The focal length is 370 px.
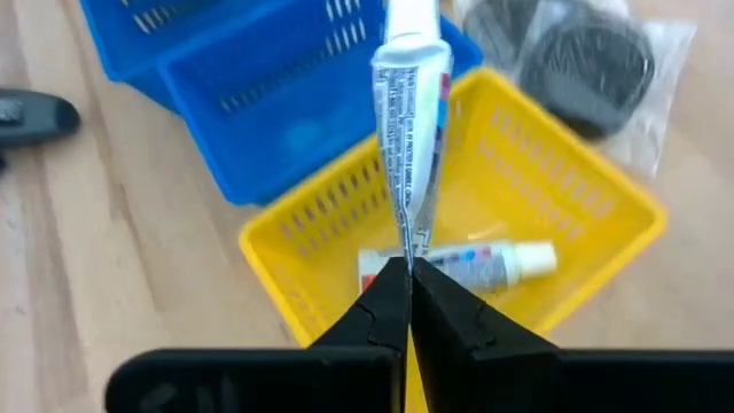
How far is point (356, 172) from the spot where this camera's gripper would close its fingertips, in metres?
0.086

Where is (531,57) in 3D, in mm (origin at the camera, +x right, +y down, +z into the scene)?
(106, -99, 241)

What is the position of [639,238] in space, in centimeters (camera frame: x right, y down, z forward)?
(10.9, 1.2, 14.7)

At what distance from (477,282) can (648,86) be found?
17.2 centimetres

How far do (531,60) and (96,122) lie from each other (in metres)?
0.315

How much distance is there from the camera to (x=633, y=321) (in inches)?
7.40

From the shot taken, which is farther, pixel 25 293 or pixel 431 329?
pixel 25 293

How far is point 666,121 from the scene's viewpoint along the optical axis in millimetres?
226

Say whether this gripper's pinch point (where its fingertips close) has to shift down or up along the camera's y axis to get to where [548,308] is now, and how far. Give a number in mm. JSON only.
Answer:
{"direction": "down", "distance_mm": 22}

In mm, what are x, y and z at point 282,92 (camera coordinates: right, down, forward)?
(-62, -84, 266)

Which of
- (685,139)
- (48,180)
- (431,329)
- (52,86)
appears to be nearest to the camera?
(431,329)

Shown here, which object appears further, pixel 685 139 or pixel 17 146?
pixel 17 146

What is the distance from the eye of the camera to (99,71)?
11.77 inches

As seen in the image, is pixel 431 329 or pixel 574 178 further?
pixel 574 178

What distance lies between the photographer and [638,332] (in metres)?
0.186

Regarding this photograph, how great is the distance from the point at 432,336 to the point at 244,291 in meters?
0.163

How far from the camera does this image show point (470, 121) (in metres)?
0.211

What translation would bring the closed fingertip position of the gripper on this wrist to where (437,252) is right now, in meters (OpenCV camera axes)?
(0.025, 0.004, 0.083)

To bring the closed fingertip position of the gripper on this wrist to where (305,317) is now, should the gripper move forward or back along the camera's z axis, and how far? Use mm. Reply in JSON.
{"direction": "forward", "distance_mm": 53}

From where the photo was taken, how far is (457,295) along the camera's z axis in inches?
3.09

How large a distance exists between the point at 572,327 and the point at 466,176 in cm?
10.1

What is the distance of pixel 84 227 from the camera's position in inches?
9.49

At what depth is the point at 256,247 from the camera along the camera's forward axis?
0.555 feet

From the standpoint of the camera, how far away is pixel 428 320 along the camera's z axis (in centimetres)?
7.9

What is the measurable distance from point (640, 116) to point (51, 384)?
376mm

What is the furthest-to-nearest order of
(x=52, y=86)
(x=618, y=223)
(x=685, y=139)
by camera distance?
(x=52, y=86) > (x=685, y=139) > (x=618, y=223)

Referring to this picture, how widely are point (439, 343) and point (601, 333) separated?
6.30 inches
